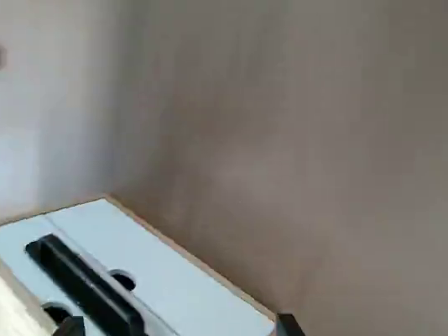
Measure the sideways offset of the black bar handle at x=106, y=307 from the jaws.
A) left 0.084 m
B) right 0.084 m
A

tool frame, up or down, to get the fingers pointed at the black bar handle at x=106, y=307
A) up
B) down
B

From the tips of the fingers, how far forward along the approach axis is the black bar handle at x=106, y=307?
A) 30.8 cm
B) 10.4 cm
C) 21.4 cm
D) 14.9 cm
D

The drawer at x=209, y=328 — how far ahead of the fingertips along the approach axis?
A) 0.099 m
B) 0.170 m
B

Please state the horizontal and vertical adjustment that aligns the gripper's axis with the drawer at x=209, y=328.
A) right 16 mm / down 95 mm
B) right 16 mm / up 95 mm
A

